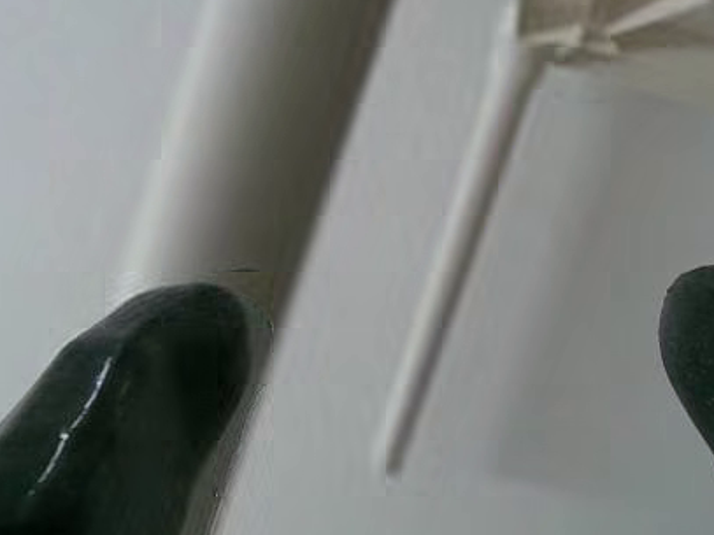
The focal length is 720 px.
Please report the distance between the lens and the point at x=65, y=470. (Unit: centimeters) Digits only.
Answer:
6.1
What depth does the camera see the point at x=225, y=335 at, in centimeters? Digits only.
Answer:
9.6
From where the camera sits, does the point at x=107, y=453 lie nearer than the point at x=220, y=360?
Answer:
Yes.
If you stretched a string from the point at x=220, y=360 straight to the point at x=695, y=370, how long would it be, in centimeters? Digits only.
Answer:
6.3
